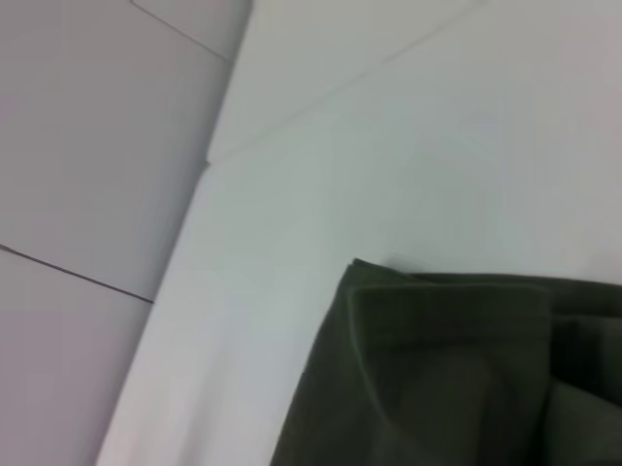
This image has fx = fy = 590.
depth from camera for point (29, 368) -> 73.5cm
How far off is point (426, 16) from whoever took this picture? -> 45.9cm
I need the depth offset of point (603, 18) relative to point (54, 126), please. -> -47.4cm
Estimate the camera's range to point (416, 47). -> 45.4cm
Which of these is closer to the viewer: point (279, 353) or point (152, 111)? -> Point (279, 353)
